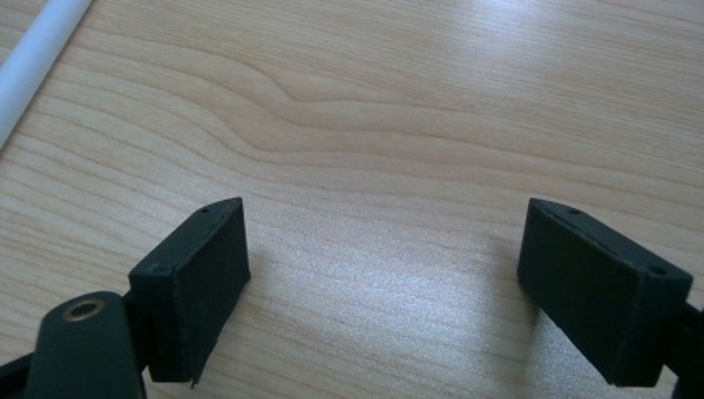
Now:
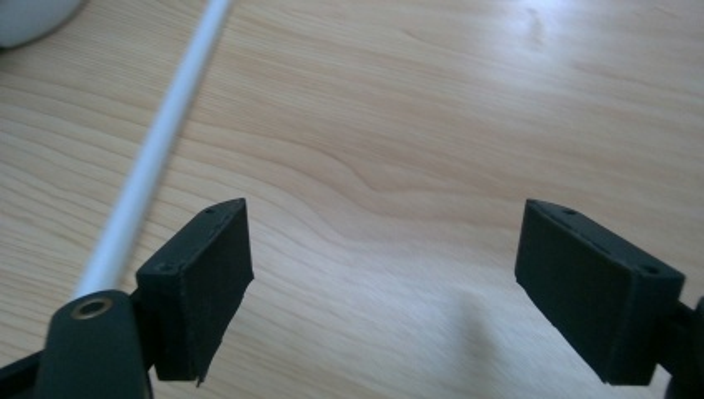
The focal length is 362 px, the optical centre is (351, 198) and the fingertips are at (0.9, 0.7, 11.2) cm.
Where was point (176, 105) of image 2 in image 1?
[67, 9]
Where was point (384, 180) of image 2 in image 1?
[309, 91]
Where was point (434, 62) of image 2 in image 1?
out of view
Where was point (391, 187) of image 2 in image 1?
[316, 98]
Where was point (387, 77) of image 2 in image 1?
out of view
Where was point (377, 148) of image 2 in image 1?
[304, 59]
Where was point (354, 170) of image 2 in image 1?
[275, 80]
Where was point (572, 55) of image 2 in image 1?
out of view
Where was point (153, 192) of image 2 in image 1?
[29, 102]
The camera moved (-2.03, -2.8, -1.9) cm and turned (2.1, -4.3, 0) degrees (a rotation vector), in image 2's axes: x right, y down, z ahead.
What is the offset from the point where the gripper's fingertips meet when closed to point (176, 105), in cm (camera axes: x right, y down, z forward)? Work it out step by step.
Same point in image 1: (67, 9)
Lens distortion: small
Without the rotation = (67, 9) rotated by (-2.1, 4.3, 0) degrees = (113, 35)
Parallax in y = 35 - 105 = -70 px
Pixels from centre = 35 - 198 = -163 px
Depth = (focal length · move down - pixels from centre · move ahead) / parallax = (362 · (-2.8) - (-163) · (-1.9)) / (-70) = (-1013.6 - 309.7) / (-70) = -1323.3 / (-70) = 18.9 cm
Right of the camera = (x - centre x) · depth / focal length = (176 - 351) · 18.9 / 362 = -9.1 cm
Down from the camera = (y - centre y) · depth / focal length = (105 - 198) · 18.9 / 362 = -4.9 cm
From the fingertips = (right, down, depth) - fingertips = (-9.1, -4.9, 18.9) - (0.9, 0.7, 11.2) = (-10.0, -5.6, 7.7) cm
Between the fingers? no
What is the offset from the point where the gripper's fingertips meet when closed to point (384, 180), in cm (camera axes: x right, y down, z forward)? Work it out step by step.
Same point in image 1: (309, 91)
Lens distortion: small
Without the rotation = (309, 91) rotated by (-2.1, 4.3, 0) degrees = (337, 106)
Parallax in y = 106 - 180 = -74 px
Pixels from centre = 106 - 198 = -92 px
Depth = (focal length · move down - pixels from centre · move ahead) / parallax = (362 · (-2.8) - (-92) · (-1.9)) / (-74) = (-1013.6 - 174.8) / (-74) = -1188.4 / (-74) = 16.1 cm
Right of the camera = (x - centre x) · depth / focal length = (384 - 351) · 16.1 / 362 = 1.5 cm
Down from the camera = (y - centre y) · depth / focal length = (180 - 198) · 16.1 / 362 = -0.8 cm
From the fingertips = (right, down, depth) - fingertips = (1.5, -0.8, 16.1) - (0.9, 0.7, 11.2) = (0.6, -1.5, 4.9) cm
Between the fingers? no
